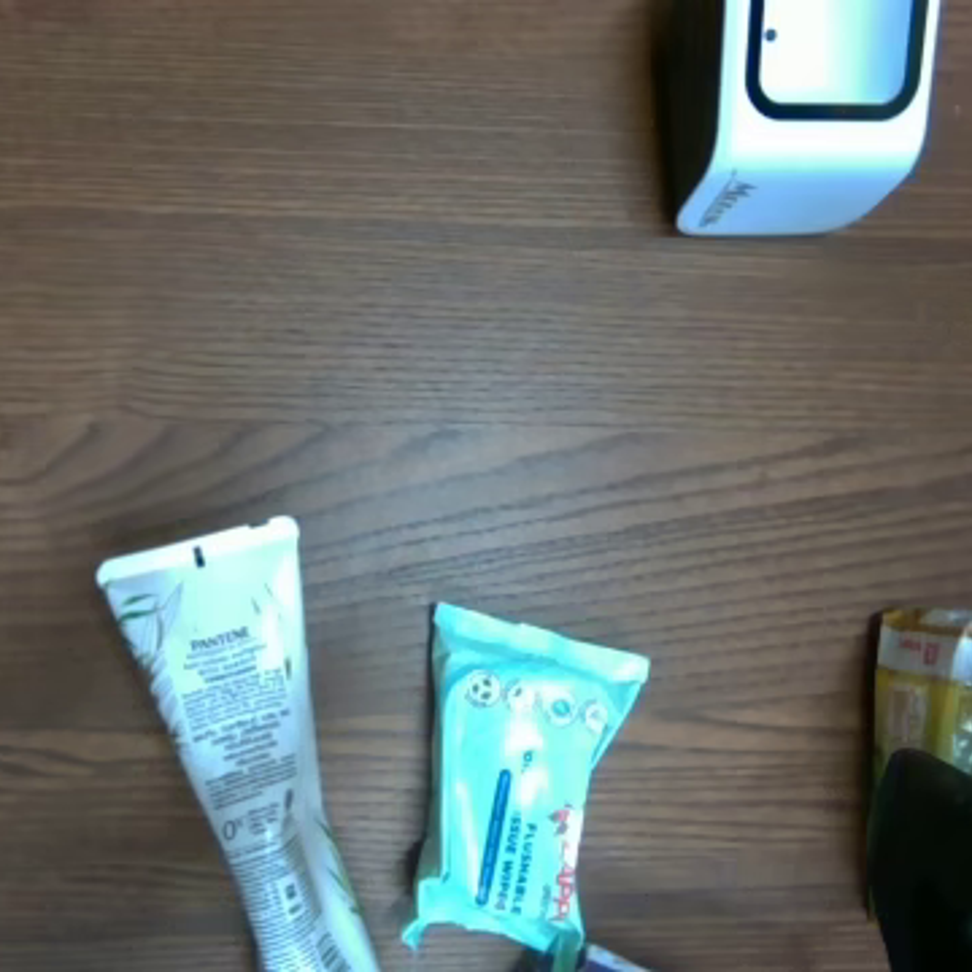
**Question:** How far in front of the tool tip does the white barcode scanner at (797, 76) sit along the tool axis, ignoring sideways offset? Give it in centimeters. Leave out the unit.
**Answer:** 30.1

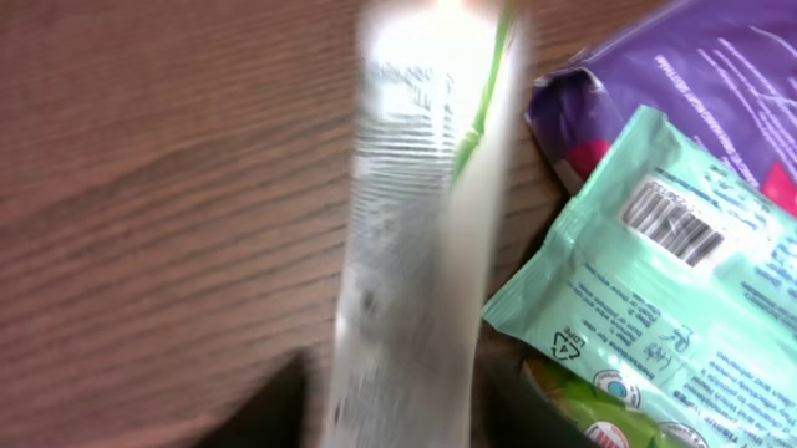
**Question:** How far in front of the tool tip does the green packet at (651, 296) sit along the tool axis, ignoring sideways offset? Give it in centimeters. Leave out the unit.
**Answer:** 2.5

